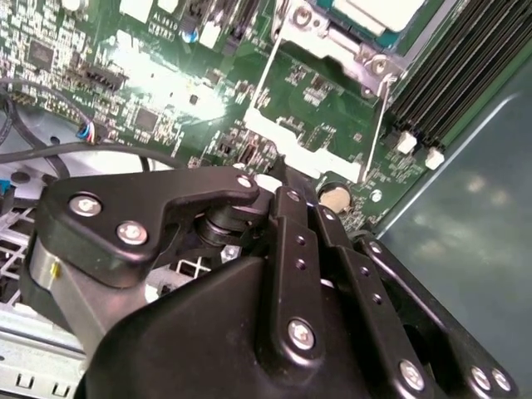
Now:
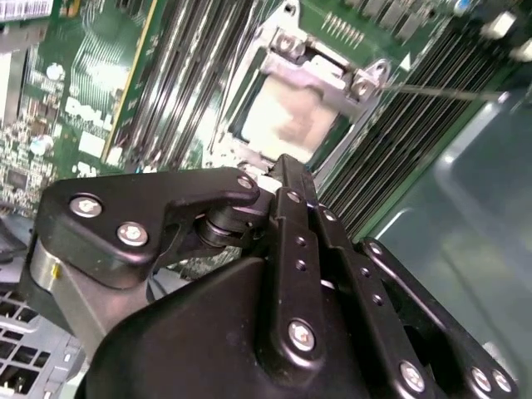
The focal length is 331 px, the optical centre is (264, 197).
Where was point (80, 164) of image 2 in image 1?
[120, 33]
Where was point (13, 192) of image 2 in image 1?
[36, 75]
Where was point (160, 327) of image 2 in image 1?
on the gripper
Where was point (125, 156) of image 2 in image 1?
[182, 8]
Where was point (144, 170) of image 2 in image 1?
[204, 28]
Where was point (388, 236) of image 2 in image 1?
[486, 132]
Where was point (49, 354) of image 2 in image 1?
hidden
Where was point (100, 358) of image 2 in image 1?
on the gripper
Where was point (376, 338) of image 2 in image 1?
on the gripper
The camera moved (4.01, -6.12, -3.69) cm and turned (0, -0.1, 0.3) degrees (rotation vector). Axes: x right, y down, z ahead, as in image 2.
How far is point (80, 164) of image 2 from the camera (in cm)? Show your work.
Match in image 1: (120, 33)
Lens distortion: small
With the camera's turn undone = (120, 33) rotated by (0, 0.1, -0.3) degrees = (120, 34)
Parallax in y = 34 - 164 = -130 px
Pixels from centre = 34 - 197 = -163 px
Depth = (focal length × move down - pixels from centre × move ahead) / parallax = (331 × (-6.12) - (-163) × (-3.69)) / (-130) = (-2025.72 - 601.47) / (-130) = -2627.19 / (-130) = 20.2 cm
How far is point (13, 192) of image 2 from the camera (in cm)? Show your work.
Match in image 1: (36, 75)
Lens distortion: small
With the camera's turn undone = (36, 75) rotated by (0, 0.1, -0.3) degrees = (36, 76)
Parallax in y = 76 - 192 = -116 px
Pixels from centre = 76 - 197 = -121 px
Depth = (focal length × move down - pixels from centre × move ahead) / parallax = (331 × (-6.12) - (-121) × (-3.69)) / (-116) = (-2025.72 - 446.49) / (-116) = -2472.21 / (-116) = 21.3 cm
